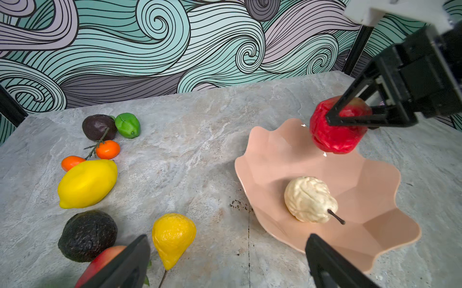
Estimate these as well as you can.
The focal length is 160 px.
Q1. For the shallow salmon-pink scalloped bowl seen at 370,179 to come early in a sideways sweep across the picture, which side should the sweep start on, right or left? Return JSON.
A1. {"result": "right"}

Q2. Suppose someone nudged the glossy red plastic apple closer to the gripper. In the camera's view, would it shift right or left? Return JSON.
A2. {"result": "left"}

